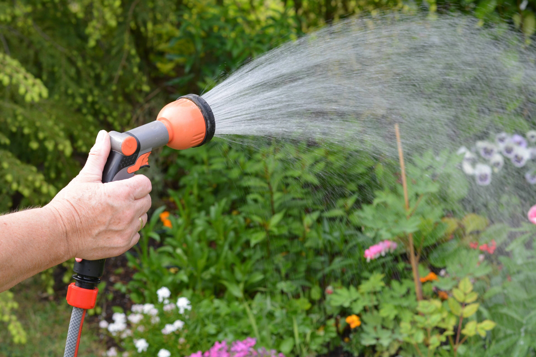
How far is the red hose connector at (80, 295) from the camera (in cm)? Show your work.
Edge pixels: (66, 293), (96, 299)
Physical span ≈ 8.3 cm
Apparent span = √((96 − 66)² + (299 − 293)²) = 31 px
Focal length ≈ 440 px
Distance from the camera = focal length × physical span / apparent span = 440 × 8.3 / 31 = 117.8 cm
